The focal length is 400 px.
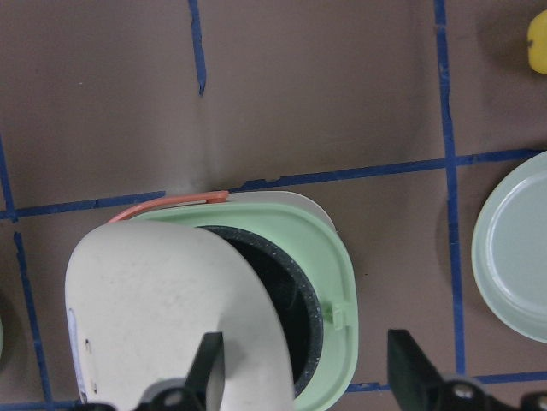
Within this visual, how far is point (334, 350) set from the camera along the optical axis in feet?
0.86

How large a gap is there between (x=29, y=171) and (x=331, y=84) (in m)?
0.35

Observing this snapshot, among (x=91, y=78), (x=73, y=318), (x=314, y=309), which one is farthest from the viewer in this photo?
(x=91, y=78)

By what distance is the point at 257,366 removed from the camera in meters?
0.15

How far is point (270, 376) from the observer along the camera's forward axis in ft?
0.50

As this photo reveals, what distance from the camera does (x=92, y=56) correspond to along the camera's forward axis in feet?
1.38

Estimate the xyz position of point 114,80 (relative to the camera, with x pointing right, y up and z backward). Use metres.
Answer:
(-0.176, 0.131, -0.422)

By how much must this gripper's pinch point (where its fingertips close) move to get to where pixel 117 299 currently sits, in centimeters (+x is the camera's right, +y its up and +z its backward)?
(-8.1, 1.8, -1.3)

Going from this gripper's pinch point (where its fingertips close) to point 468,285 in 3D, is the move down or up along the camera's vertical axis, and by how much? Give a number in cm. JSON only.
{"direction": "down", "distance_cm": 2.7}

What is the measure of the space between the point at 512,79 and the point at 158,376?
405mm

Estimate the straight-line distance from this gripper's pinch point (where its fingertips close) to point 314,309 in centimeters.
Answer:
9.3

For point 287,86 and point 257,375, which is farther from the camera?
point 287,86

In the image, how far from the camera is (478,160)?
0.40m

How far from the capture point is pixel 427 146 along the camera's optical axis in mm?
402

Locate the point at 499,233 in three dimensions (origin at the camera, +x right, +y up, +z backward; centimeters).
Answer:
(22.1, -3.0, -39.4)

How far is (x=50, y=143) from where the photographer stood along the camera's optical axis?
43.7cm

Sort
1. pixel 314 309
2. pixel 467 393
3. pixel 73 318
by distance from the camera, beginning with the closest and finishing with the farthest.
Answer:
1. pixel 467 393
2. pixel 73 318
3. pixel 314 309

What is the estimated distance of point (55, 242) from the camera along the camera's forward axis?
1.476 ft

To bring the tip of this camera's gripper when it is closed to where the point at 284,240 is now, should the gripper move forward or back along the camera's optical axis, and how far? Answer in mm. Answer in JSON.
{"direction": "forward", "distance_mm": 92}

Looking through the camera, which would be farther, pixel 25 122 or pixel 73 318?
pixel 25 122

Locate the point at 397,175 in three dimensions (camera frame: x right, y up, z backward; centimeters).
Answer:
(12.3, 2.9, -40.8)

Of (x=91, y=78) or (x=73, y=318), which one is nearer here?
(x=73, y=318)

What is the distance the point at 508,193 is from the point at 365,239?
145 mm

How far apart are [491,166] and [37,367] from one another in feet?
1.85

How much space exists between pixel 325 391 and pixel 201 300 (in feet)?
0.50

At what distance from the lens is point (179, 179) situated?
429mm

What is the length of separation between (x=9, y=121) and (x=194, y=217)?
0.32 metres
